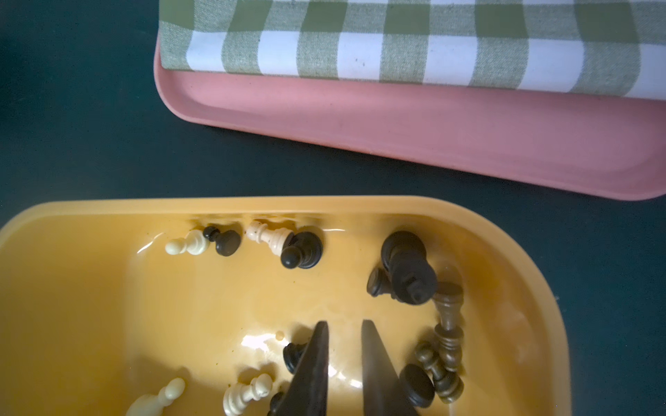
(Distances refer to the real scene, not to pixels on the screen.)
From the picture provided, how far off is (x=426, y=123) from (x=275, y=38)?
3.94 inches

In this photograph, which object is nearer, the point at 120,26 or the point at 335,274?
the point at 335,274

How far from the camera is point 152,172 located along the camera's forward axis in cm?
17.7

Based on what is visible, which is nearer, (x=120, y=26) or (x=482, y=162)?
(x=482, y=162)

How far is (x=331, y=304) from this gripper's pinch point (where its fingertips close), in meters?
0.05

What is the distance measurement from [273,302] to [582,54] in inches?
8.21

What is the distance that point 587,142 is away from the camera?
12.2cm

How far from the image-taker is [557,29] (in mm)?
116

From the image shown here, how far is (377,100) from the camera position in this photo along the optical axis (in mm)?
139

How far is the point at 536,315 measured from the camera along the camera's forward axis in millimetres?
75

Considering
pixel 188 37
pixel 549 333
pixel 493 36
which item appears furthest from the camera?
pixel 188 37

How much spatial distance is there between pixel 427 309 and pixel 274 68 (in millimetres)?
161

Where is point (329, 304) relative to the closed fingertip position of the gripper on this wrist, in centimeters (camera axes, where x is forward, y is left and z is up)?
(5.2, 0.5, -0.8)

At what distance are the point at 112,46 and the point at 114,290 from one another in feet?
0.58

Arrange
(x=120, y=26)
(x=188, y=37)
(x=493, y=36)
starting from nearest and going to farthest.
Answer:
1. (x=493, y=36)
2. (x=188, y=37)
3. (x=120, y=26)

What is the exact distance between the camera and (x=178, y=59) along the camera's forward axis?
148 millimetres

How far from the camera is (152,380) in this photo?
0.16 m

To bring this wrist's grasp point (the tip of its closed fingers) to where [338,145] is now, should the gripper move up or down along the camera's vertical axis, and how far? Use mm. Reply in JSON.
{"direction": "up", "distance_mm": 83}

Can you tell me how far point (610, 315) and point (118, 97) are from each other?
359mm

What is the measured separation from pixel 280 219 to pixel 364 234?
0.05 m

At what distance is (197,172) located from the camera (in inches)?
6.68

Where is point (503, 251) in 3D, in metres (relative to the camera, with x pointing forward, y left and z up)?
(0.075, -0.053, -0.014)

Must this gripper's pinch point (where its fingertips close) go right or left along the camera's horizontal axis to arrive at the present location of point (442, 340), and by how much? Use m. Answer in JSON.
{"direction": "right", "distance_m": 0.057}

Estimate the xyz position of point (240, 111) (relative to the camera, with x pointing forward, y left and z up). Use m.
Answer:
(0.151, 0.063, 0.056)

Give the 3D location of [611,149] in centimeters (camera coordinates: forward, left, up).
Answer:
(12.0, -14.1, 2.6)

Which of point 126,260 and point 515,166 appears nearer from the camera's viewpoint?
point 515,166

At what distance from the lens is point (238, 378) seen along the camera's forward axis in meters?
0.16
